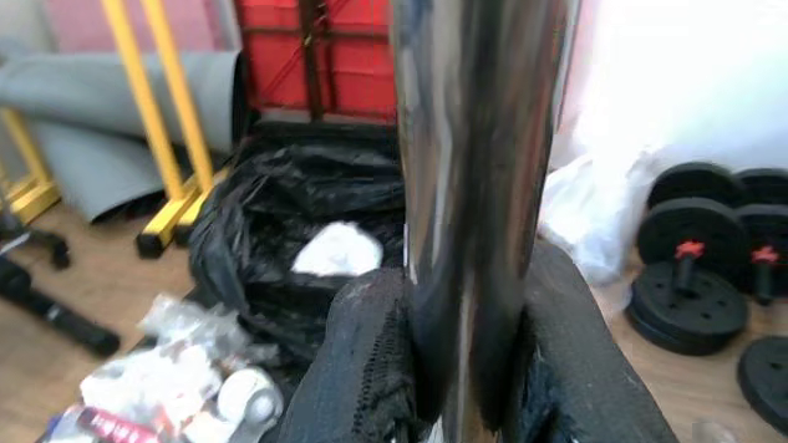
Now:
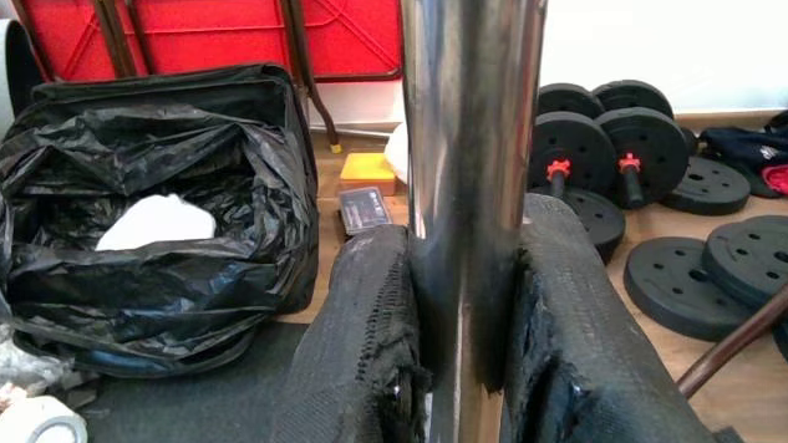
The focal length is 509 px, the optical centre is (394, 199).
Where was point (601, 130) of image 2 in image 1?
[740, 221]
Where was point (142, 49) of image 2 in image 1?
[331, 83]
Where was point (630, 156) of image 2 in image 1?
[766, 250]
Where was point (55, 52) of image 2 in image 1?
[261, 76]
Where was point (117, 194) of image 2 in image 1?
[307, 215]
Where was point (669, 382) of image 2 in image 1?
on the gripper
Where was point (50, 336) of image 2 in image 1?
[265, 329]
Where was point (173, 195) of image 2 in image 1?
[350, 224]
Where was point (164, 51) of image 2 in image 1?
[349, 87]
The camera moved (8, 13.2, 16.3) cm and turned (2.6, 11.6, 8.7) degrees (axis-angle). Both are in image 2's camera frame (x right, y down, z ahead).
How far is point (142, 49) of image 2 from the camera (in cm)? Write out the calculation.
Same point in image 1: (331, 83)
Lens distortion: small
Corrected for the turn = (331, 83) rotated by (-2.6, -11.6, -8.7) degrees = (207, 121)
Disparity in y = 121 - 49 = 72 px
Pixels from centre = 121 - 199 = -78 px
Depth = (focal length * move down - pixels from centre * move ahead) / disparity = (509 * 13.2 - (-78) * 16.3) / 72 = (6718.8 - (-1271.4)) / 72 = 7990.2 / 72 = 111.0 cm
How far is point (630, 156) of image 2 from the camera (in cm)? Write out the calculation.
Same point in image 1: (766, 250)
Lens distortion: small
Corrected for the turn = (766, 250) rotated by (-2.6, -11.6, -8.7) degrees = (632, 223)
Disparity in y = 223 - 156 = 67 px
Pixels from centre = 223 - 199 = 24 px
Depth = (focal length * move down - pixels from centre * move ahead) / disparity = (509 * 13.2 - 24 * 16.3) / 67 = (6718.8 - 391.2) / 67 = 6327.6 / 67 = 94.4 cm
